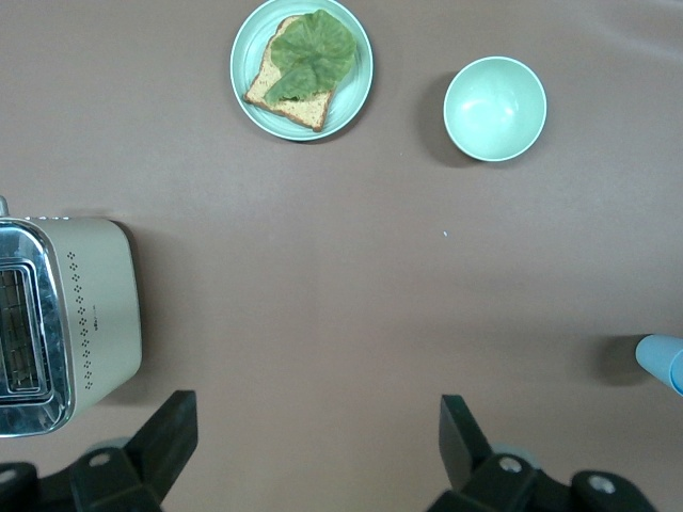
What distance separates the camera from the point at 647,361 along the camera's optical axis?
22.99 inches

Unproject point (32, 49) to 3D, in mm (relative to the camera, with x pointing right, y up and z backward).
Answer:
(-457, 309, -601)

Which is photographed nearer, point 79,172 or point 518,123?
point 518,123

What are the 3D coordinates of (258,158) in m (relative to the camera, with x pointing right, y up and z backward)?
(-0.127, 0.151, -0.608)

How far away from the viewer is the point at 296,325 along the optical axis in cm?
63.2

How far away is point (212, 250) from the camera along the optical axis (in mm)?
624

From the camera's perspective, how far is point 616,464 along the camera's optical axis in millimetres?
639

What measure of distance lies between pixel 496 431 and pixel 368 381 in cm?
21.5

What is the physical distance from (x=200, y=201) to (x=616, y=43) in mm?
638

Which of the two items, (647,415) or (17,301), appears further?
(647,415)

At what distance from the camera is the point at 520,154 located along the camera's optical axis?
1.960 ft

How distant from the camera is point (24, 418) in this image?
47.2 cm

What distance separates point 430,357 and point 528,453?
0.220 meters

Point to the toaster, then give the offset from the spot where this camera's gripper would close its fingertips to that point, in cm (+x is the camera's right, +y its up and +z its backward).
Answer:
(69, 320), offset (-30.5, -0.7, -30.6)

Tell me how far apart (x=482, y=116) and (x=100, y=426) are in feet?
2.477

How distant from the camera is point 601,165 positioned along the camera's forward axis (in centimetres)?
59.5

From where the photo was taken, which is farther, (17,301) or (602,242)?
(602,242)

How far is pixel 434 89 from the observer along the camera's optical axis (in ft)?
1.940
